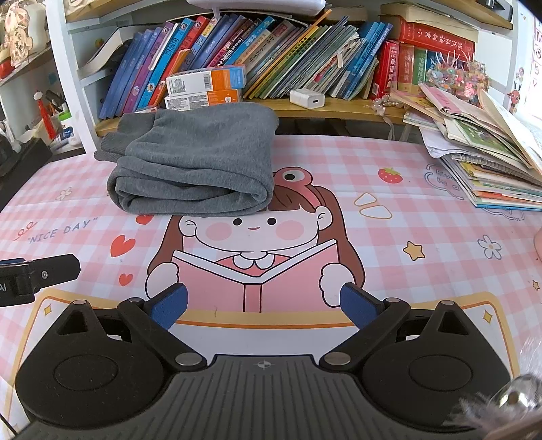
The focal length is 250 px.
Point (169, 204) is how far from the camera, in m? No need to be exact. Its depth is about 0.27 meters.
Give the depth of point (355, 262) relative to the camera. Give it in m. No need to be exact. That's 0.23 meters.
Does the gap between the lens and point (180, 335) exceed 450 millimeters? Nope
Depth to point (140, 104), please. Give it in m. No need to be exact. Roughly 0.46 meters from the viewpoint.
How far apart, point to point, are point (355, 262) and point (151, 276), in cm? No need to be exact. I'd say 19 centimeters.
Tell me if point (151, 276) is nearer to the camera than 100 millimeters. Nope
